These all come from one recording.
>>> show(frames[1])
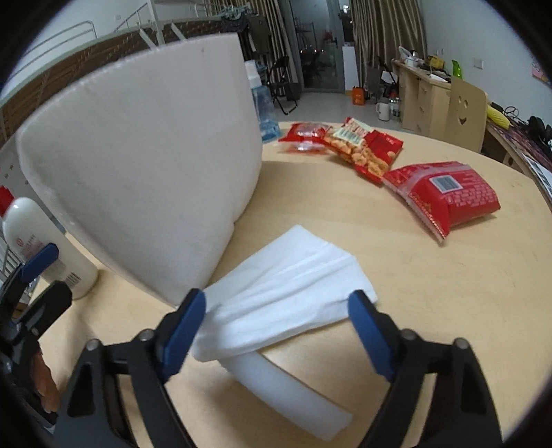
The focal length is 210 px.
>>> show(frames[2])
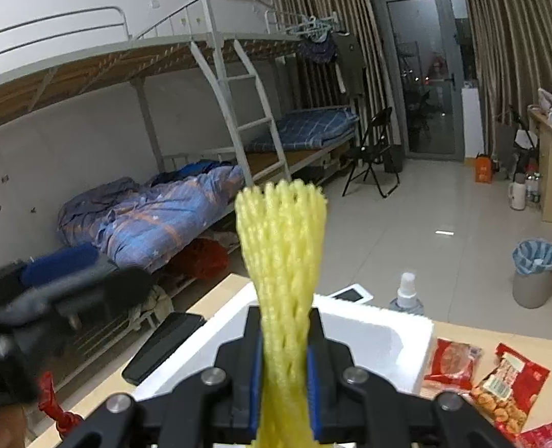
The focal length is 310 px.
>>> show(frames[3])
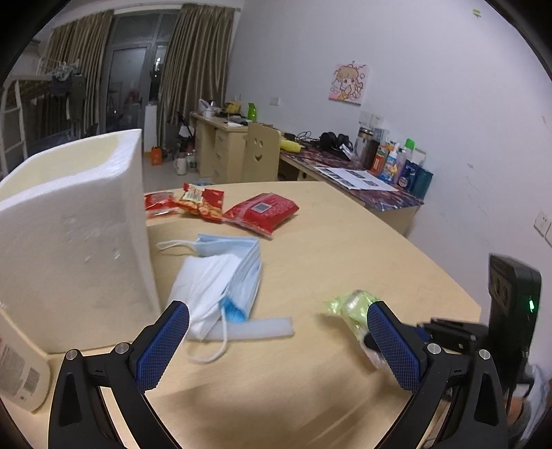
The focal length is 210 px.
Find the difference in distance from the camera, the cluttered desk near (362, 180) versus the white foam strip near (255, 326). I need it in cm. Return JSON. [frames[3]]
{"value_cm": 59.3}
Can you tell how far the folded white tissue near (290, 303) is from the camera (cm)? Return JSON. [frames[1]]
{"value_cm": 11.9}
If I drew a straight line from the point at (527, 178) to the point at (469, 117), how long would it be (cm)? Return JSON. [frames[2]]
{"value_cm": 118.2}
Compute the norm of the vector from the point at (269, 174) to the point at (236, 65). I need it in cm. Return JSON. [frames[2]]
{"value_cm": 181.1}
